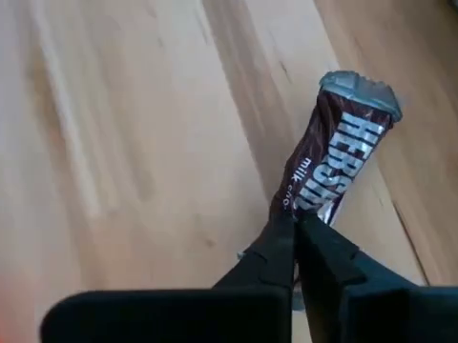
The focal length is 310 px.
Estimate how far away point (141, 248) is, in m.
0.137
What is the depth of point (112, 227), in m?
0.142
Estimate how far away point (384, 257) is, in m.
0.111
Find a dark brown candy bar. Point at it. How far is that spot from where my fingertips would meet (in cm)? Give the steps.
Where the fingertips would meet: at (298, 225), depth ≈ 10.9 cm
Dark brown candy bar: at (355, 113), depth ≈ 9.0 cm
Forward = object depth - fingertip depth = 9.0 - 10.9 = -1.9 cm
Right of the fingertips ≈ 1.5 cm
Down from the fingertips ≈ -3.6 cm
Distance = √(forward² + right² + down²) = √((-1.9)² + 1.5² + (-3.6)²) = 4.3 cm
